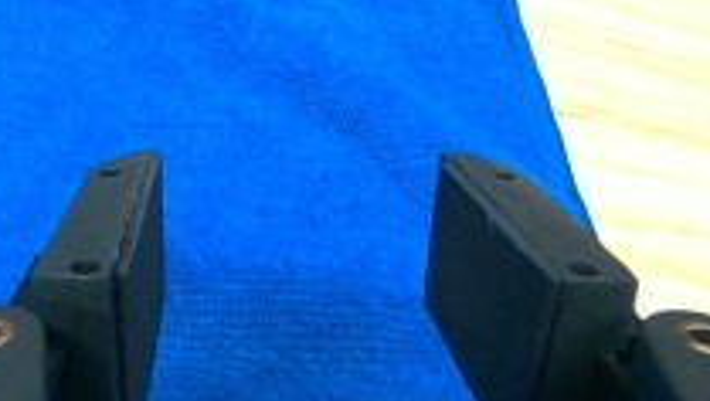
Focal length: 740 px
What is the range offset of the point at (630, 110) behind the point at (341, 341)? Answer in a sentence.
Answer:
Depth difference is 2.2 inches.
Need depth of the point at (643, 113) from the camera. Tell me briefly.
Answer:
Somewhere near 8.1 inches.
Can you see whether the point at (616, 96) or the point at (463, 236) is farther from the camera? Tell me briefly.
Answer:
The point at (616, 96), by depth.
